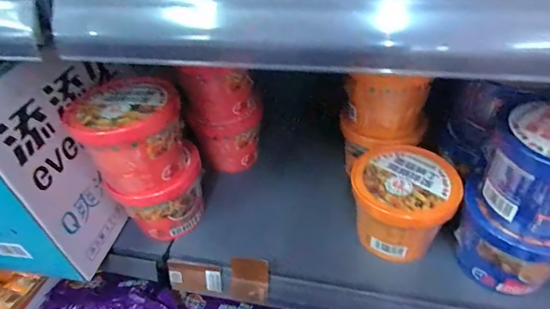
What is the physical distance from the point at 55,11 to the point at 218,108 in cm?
25.5

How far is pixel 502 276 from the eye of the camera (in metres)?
0.37

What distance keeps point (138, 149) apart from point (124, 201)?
82 millimetres

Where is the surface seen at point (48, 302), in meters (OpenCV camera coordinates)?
(-0.409, 0.269, 0.650)

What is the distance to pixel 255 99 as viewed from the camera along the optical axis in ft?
1.68

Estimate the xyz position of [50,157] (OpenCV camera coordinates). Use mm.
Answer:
(-228, 3, 365)

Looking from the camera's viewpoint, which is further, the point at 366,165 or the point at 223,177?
the point at 223,177

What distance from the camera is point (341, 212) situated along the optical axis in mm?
559

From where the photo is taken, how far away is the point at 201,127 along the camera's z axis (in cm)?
49.0

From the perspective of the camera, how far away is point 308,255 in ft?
1.86

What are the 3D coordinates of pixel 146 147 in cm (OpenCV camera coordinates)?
(-12.9, -0.7, 36.4)

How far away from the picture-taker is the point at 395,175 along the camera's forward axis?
1.342 feet

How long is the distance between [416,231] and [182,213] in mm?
274

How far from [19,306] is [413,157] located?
2.227ft

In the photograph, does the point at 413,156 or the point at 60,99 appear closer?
the point at 60,99

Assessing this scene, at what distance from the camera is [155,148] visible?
0.37m

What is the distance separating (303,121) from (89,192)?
0.31 metres

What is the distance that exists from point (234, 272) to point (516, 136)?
1.057 ft

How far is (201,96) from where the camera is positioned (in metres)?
0.46

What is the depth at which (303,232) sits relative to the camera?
574 millimetres

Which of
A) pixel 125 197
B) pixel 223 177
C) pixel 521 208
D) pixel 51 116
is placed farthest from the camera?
pixel 223 177

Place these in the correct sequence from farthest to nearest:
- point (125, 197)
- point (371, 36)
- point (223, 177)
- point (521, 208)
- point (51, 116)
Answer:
point (223, 177), point (125, 197), point (51, 116), point (521, 208), point (371, 36)

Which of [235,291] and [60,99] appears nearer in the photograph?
[60,99]
